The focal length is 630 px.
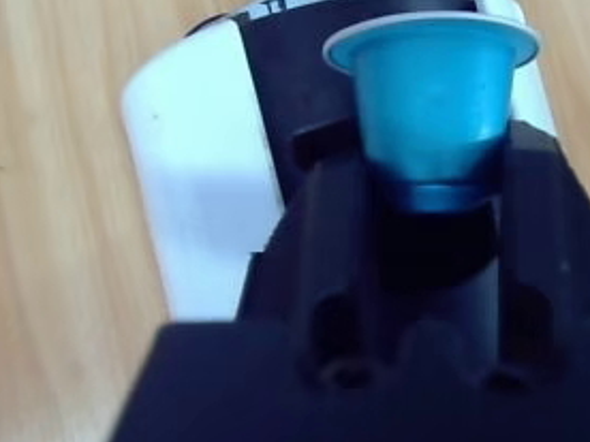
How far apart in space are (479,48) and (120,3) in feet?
0.950

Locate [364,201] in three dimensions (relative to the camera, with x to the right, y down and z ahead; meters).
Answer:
(0.009, -0.003, 0.088)

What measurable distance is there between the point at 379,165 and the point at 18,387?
0.276m

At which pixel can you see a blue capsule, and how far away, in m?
(430,107), 0.087 m

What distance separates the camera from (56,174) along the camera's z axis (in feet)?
1.081

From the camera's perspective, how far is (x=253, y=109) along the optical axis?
122mm

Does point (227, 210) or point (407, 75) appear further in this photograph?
point (227, 210)

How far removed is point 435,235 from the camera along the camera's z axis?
10.7 cm

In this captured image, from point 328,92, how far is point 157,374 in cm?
7.6

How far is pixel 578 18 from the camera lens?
14.13 inches

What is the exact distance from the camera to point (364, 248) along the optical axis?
0.256 feet

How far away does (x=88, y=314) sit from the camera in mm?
326

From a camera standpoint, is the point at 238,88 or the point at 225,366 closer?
the point at 225,366

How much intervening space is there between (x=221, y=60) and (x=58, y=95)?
0.759 ft

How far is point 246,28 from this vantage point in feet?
0.402

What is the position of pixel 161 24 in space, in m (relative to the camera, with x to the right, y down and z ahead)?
(-0.067, -0.100, 0.339)

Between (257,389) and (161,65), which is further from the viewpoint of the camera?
(161,65)

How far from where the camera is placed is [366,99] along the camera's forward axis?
0.093 m
